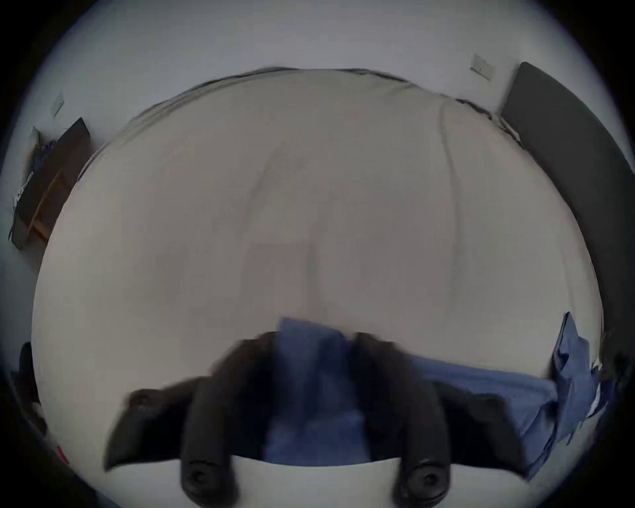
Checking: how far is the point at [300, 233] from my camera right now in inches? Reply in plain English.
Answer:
The range from the camera to the point at [300, 233] is 5.4 inches.
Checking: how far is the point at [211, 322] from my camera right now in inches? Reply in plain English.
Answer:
The point at [211, 322] appears at a camera distance of 4.2 inches.
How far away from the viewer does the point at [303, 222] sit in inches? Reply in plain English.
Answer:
The camera depth at the point at [303, 222] is 5.6 inches.
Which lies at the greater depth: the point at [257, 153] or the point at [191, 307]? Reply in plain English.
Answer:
Between the point at [257, 153] and the point at [191, 307], the object deeper in the scene is the point at [257, 153].
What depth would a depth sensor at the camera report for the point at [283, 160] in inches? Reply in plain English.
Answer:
The camera's distance to the point at [283, 160] comes out to 6.9 inches.
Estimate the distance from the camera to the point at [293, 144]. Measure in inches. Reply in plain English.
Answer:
The point at [293, 144] lies at roughly 7.5 inches from the camera.
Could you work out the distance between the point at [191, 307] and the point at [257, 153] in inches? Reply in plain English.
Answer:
A straight line from the point at [191, 307] to the point at [257, 153] would be 6.6 inches long.
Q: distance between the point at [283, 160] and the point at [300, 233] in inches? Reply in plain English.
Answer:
distance from the point at [283, 160] to the point at [300, 233] is roughly 3.7 inches
